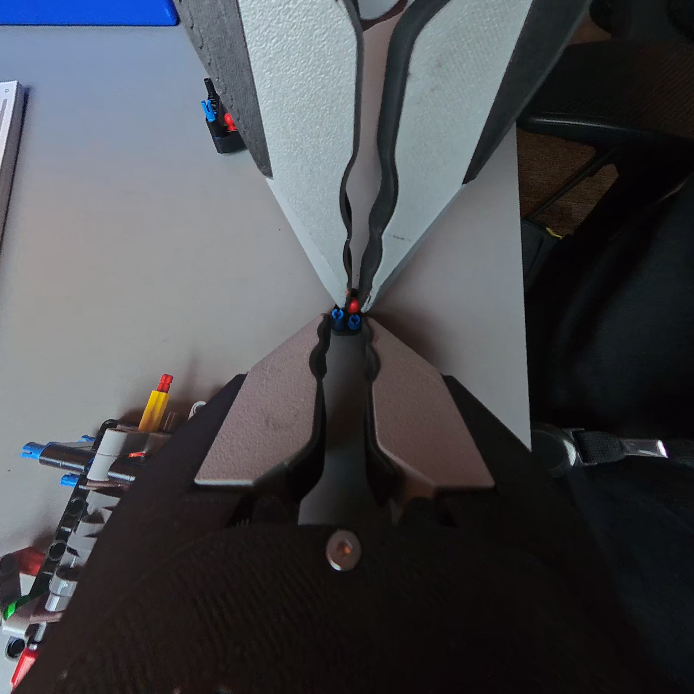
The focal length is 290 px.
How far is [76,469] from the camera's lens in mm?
99

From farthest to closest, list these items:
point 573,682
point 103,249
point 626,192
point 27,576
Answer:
1. point 626,192
2. point 103,249
3. point 27,576
4. point 573,682

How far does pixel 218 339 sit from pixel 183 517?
0.106 metres

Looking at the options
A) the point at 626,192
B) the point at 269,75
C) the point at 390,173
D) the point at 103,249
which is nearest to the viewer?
the point at 269,75

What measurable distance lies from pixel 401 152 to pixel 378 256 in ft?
0.111

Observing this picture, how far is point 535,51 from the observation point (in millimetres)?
68

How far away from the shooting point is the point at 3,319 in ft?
0.488

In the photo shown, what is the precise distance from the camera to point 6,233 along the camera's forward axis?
0.525 feet

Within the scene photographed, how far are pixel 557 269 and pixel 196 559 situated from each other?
0.302 metres

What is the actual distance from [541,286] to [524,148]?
1.153 meters

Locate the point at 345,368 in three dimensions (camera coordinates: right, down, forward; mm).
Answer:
(-1, 11, 149)

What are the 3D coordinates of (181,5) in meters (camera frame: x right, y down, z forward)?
(-0.034, -0.070, 0.060)

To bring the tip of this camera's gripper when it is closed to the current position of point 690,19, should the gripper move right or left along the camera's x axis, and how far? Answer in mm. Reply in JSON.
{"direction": "right", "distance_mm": 614}

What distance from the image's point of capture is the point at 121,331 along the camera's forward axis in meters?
0.150

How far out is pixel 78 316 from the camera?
0.150 m

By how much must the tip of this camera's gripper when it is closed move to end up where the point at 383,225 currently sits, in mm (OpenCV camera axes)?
(12, -26, -55)

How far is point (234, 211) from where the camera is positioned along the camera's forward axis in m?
0.169

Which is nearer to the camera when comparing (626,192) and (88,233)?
(88,233)

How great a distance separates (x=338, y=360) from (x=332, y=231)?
0.069 meters

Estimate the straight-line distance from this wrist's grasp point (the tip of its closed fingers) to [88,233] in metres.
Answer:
0.151

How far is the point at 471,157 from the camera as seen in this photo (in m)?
0.084

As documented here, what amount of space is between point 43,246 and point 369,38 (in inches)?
9.70

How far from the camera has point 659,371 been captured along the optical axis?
14.5 cm

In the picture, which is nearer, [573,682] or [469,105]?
[573,682]

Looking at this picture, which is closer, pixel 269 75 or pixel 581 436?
pixel 269 75

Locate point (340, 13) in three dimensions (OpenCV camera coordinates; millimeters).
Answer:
(-1, -71, 62)

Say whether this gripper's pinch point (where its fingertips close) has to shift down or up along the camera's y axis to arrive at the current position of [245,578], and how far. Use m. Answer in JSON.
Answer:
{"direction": "down", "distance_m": 0.052}
